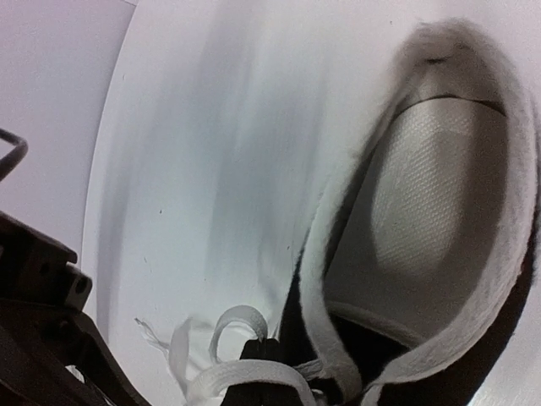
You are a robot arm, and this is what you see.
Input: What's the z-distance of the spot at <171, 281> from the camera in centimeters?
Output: 25.4 centimeters
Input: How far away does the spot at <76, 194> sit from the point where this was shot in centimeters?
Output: 50.0 centimeters
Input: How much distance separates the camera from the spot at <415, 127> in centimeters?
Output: 11.7 centimeters
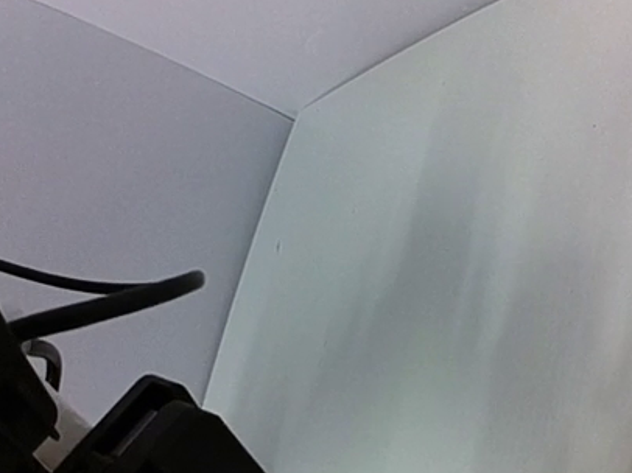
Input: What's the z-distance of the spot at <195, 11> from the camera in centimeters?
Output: 54.2 centimeters
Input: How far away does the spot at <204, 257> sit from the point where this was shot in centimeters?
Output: 64.5 centimeters
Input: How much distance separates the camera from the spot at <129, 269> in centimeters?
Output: 60.4 centimeters
